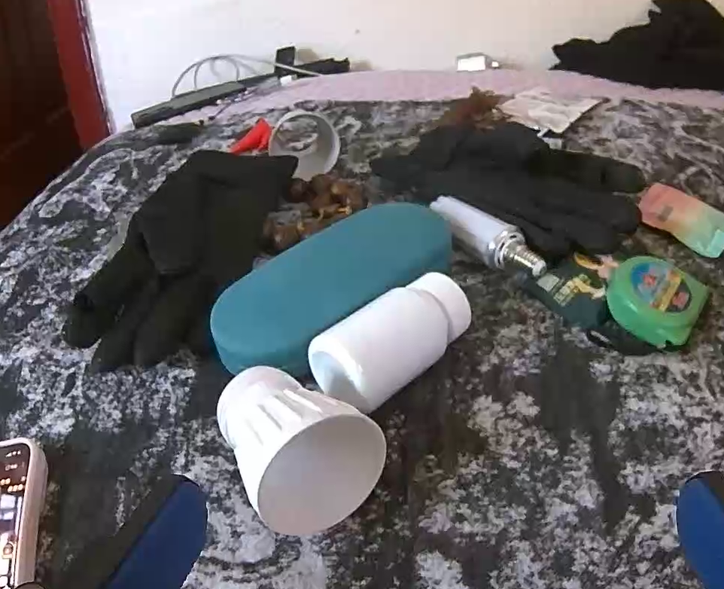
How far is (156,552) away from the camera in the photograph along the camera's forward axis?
8.5cm

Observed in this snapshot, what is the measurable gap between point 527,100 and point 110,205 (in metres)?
0.469

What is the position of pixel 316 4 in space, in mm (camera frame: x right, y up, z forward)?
(-87, 465, 734)

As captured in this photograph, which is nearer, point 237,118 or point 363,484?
point 363,484

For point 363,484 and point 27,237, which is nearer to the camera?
point 363,484

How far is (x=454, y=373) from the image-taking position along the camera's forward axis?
0.247 meters

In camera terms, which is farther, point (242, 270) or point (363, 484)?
point (242, 270)

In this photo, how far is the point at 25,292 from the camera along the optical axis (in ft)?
1.188

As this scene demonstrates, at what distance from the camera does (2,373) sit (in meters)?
0.289

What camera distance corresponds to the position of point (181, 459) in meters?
0.225

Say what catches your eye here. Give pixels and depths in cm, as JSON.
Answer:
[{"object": "white bottle", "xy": [387, 339], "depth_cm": 22.4}, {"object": "green tape measure", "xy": [655, 301], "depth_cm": 24.3}, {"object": "white cup", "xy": [301, 456], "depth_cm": 16.8}, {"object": "teal case", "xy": [331, 282], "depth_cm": 25.5}, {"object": "pastel pouch", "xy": [689, 218], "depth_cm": 31.9}, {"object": "silver tube", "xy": [489, 241], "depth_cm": 30.1}]

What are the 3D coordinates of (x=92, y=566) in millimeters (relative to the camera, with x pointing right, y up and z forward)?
(-49, -46, 72)

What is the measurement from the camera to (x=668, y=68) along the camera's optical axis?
60.0cm

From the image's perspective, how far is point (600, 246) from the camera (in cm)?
28.5

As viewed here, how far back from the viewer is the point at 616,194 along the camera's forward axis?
306 mm

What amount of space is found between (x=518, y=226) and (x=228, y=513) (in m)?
0.233

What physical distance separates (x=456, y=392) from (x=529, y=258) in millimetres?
99

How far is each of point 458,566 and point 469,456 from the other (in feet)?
0.169
